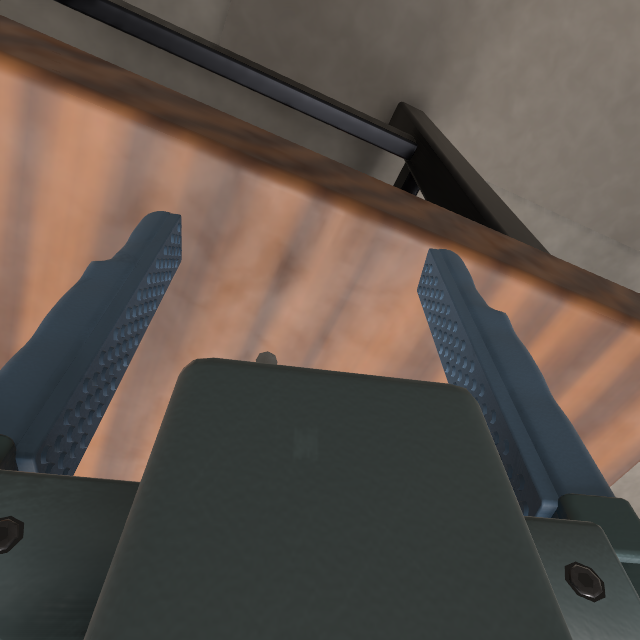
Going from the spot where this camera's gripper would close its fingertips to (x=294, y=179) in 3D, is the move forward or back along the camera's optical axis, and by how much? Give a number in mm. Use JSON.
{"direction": "forward", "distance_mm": 69}

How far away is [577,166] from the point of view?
107.0 centimetres

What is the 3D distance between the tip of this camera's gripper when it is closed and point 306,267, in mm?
92

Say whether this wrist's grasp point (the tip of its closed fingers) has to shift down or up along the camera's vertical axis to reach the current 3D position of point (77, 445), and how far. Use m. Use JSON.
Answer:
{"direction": "down", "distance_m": 0.045}

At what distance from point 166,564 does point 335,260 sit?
0.754 ft

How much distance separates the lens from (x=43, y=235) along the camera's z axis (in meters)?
0.25

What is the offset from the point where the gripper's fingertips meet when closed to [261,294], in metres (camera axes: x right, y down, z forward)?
(-0.026, 0.009, 0.100)

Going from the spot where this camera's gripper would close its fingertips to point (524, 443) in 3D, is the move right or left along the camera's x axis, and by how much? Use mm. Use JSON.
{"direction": "right", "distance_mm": 44}

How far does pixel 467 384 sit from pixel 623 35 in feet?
3.67

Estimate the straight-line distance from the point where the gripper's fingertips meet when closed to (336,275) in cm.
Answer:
9.5

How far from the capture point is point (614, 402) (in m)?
0.31

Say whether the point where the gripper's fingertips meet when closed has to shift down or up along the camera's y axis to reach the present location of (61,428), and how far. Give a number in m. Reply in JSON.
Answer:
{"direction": "down", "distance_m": 0.041}

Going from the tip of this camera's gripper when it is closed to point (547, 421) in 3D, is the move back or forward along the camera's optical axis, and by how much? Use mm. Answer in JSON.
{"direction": "back", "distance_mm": 68}

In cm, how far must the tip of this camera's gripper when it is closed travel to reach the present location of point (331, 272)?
9.4

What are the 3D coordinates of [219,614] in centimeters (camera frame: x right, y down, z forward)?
(-0.6, 1.8, 3.0)

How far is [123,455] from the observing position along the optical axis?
33.6 cm

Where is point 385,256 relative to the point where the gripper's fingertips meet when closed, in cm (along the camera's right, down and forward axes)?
(3.9, -1.0, 8.8)

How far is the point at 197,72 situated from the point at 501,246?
0.88 meters

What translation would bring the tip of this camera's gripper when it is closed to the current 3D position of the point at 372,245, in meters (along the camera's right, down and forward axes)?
(0.032, -0.016, 0.085)

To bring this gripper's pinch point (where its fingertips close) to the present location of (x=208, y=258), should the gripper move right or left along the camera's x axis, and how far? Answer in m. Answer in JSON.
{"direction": "left", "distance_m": 0.052}
